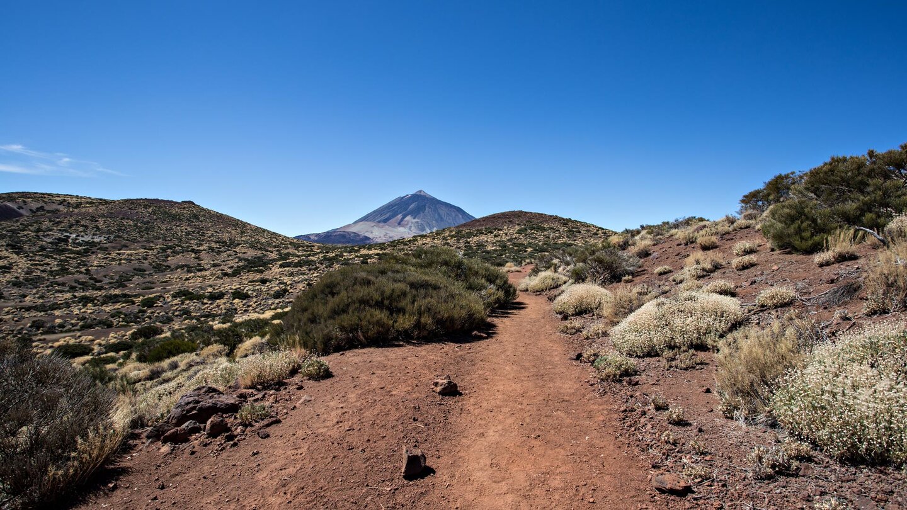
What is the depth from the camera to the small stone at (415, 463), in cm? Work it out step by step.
Edges: (412, 448), (412, 478)
Physical size across the line of sight ≈ 31.5 cm
Apparent size = 478 − 448 = 30 px
Focal length ≈ 380 px
Distance from the camera = focal length × physical size / apparent size = 380 × 31.5 / 30 = 399.0 cm
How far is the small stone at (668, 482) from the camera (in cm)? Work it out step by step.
Edges: (650, 480), (691, 488)
Physical size across the line of sight ≈ 37.8 cm
Apparent size = √((691 − 650)² + (488 − 480)²) = 42 px
Distance from the camera = focal length × physical size / apparent size = 380 × 37.8 / 42 = 342.0 cm
